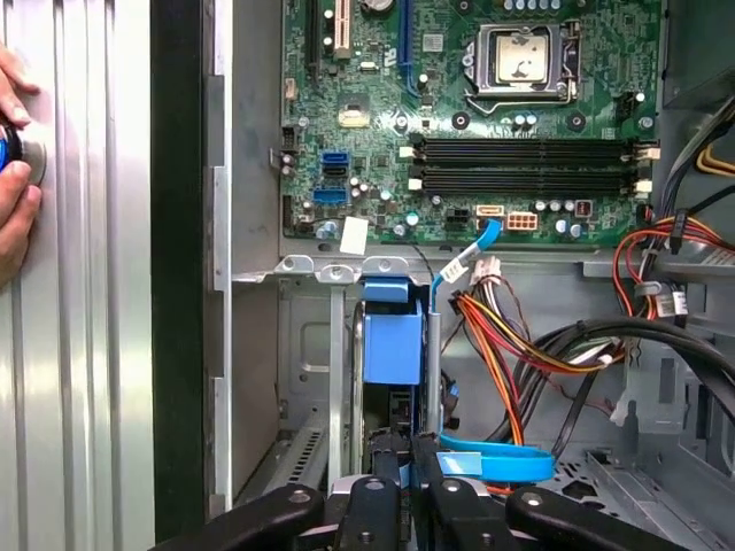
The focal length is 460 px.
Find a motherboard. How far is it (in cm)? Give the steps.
Pixel: (440, 117)
Opposite edges: (283, 118), (655, 123)
Size in the image = √((655 - 283)² + (123 - 118)²) = 372 px
Actual size ≈ 24.9 cm
Distance from the camera = focal length × actual size / size in the image = 460 × 24.9 / 372 = 30.8 cm
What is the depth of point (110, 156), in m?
0.344
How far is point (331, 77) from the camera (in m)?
0.311
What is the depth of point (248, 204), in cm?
26.1
